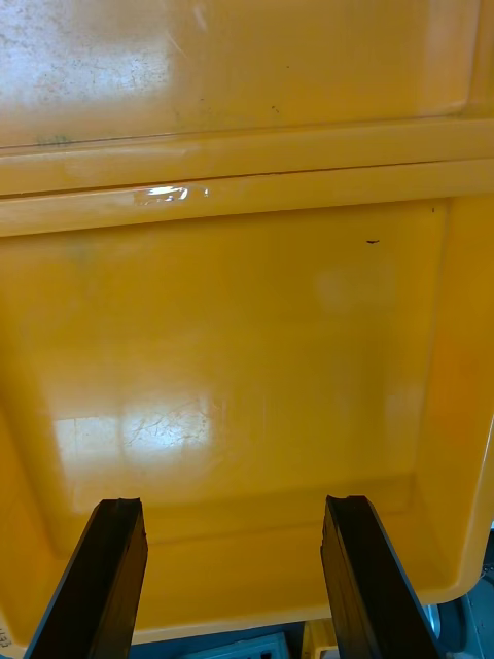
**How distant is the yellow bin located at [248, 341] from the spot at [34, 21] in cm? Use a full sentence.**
Between the spot at [34, 21] and the yellow bin located at [248, 341], the distance is 20.6cm.

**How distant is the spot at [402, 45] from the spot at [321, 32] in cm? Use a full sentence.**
Between the spot at [321, 32] and the spot at [402, 45], the distance is 4.4cm.

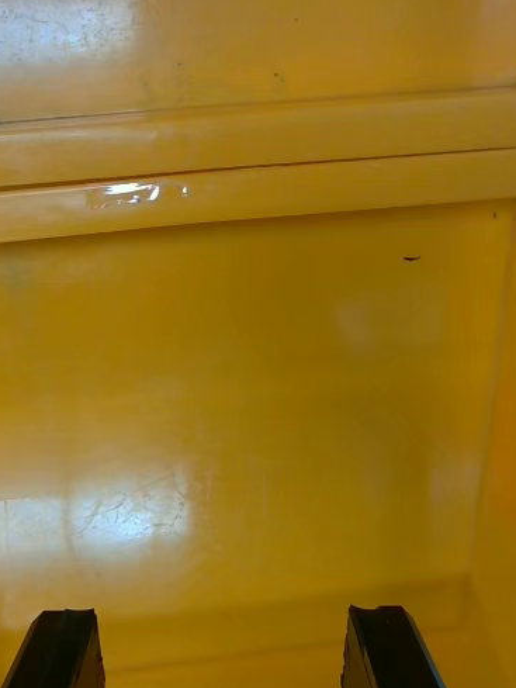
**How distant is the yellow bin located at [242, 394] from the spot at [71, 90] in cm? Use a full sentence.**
Between the spot at [71, 90] and the yellow bin located at [242, 394], the distance is 15.0cm.

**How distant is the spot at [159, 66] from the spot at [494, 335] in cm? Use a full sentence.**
Between the spot at [494, 335] and the spot at [159, 66], the distance is 19.4cm.

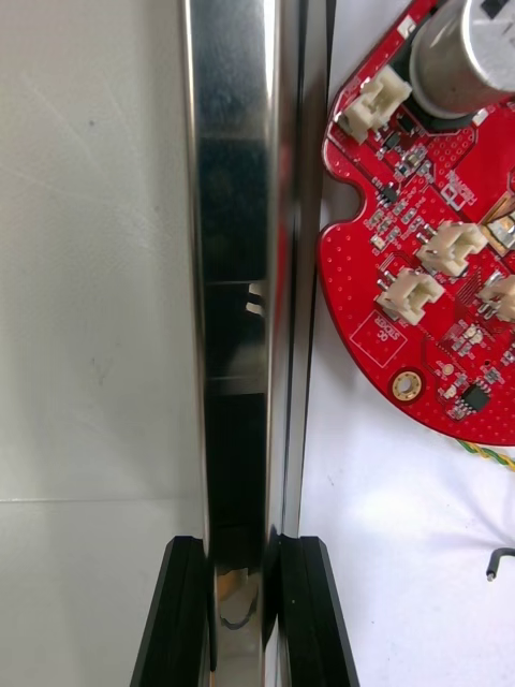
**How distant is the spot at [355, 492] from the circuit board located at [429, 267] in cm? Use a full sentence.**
Between the circuit board located at [429, 267] and the spot at [355, 492], the distance is 6.3cm.

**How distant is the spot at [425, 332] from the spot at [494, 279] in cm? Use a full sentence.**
Between the spot at [494, 279] and the spot at [425, 332], the distance is 1.5cm.

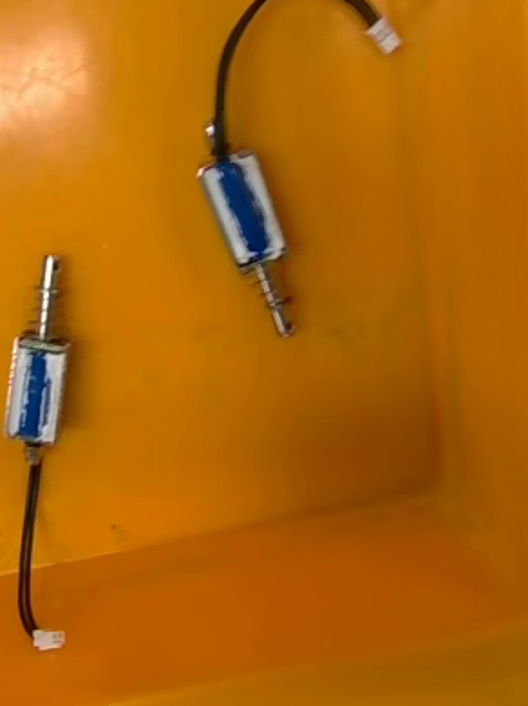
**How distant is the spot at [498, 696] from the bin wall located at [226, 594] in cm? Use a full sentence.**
Between the bin wall located at [226, 594] and the spot at [498, 696], the distance is 7.8cm.

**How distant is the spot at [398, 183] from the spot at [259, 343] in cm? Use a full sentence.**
Between the spot at [259, 343] and the spot at [398, 183], the distance is 6.0cm.

